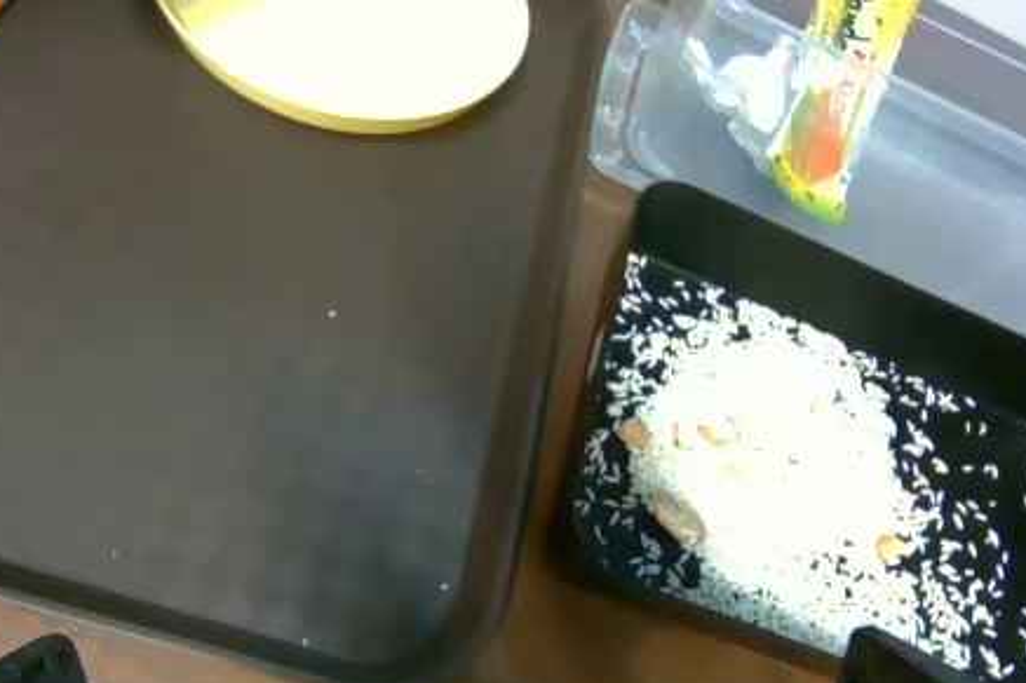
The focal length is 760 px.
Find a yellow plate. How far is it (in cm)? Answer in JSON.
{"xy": [367, 66], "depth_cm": 36.3}
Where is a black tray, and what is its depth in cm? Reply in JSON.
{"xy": [127, 364], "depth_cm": 27.8}
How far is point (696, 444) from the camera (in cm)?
32.8
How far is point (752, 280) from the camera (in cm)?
36.8
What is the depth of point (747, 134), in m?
0.38
